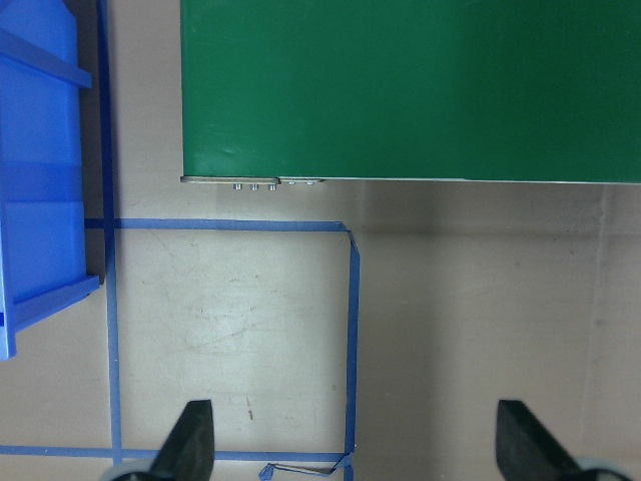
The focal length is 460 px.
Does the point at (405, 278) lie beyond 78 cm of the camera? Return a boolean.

false

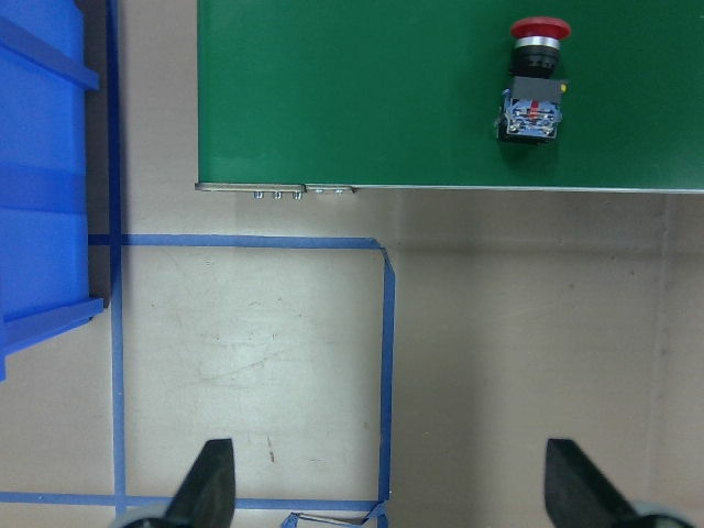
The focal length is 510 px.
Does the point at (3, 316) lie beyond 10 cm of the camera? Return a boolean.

true

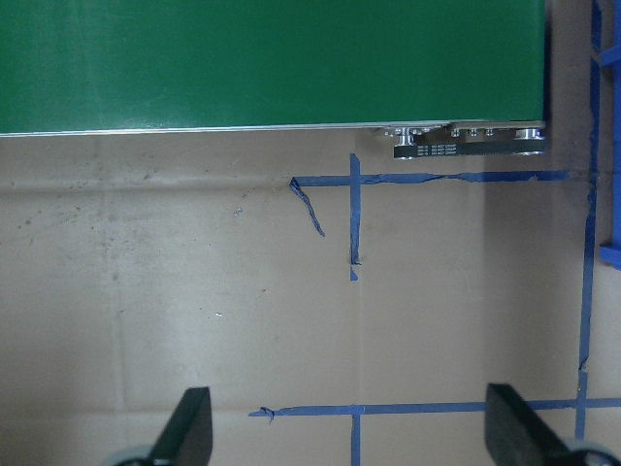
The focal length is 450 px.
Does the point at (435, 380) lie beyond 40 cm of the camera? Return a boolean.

true

